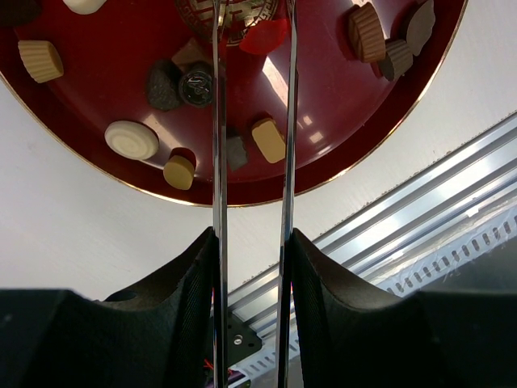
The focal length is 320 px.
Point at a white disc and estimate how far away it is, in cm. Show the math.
Location: (130, 139)
Endpoints: (105, 134), (157, 147)
Apparent size = sqrt((157 - 105)^2 + (147 - 134)^2) = 54 px
Actual size ≈ 3.8 cm
Distance = focal length * actual size / apparent size = 320 * 3.8 / 54 = 22.5 cm
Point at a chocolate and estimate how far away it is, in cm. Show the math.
Location: (164, 76)
Endpoints: (163, 60), (164, 111)
Apparent size = sqrt((164 - 163)^2 + (111 - 60)^2) = 51 px
Actual size ≈ 3.4 cm
Distance = focal length * actual size / apparent size = 320 * 3.4 / 51 = 21.3 cm
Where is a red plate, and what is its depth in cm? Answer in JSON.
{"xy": [350, 108], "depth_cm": 24.6}
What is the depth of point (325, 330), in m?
0.064
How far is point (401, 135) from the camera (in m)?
0.264
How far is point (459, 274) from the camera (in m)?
0.342
